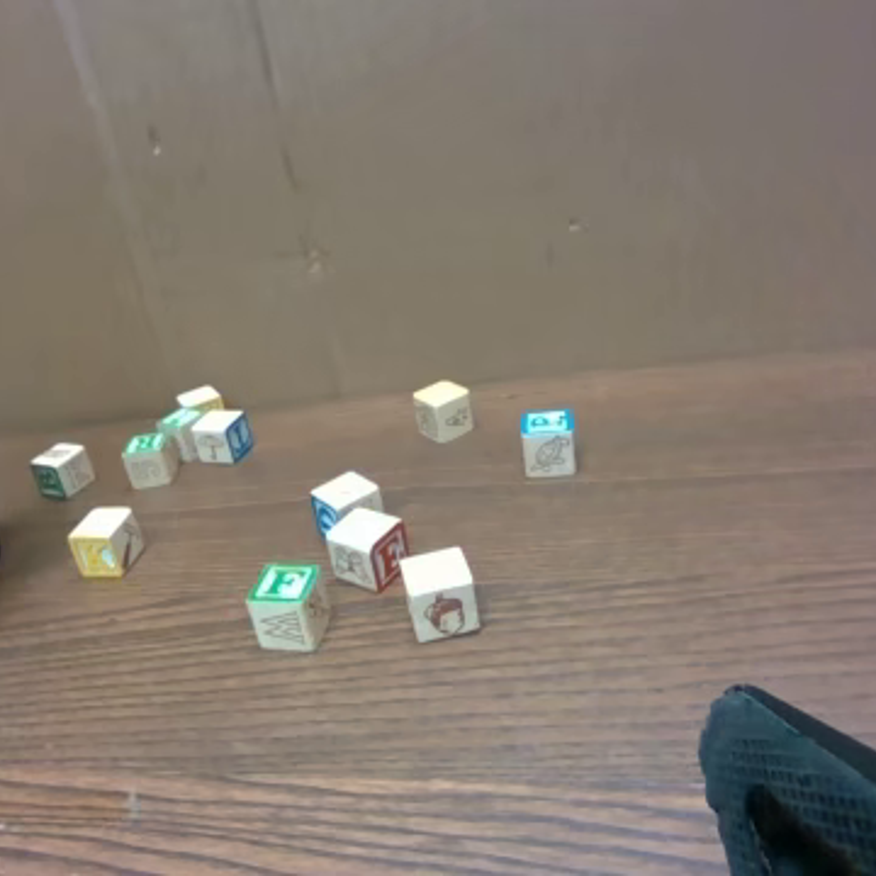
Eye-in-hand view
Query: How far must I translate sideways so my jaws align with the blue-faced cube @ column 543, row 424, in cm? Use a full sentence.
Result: To line the gripper up with the blue-faced cube @ column 543, row 424, it needs to move 13 cm to the right.
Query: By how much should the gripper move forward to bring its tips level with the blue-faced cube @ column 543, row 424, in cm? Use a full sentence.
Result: Ignoring sideways offset, the blue-faced cube @ column 543, row 424 is ahead of the fingertips along the gripper's axis by 37 cm.
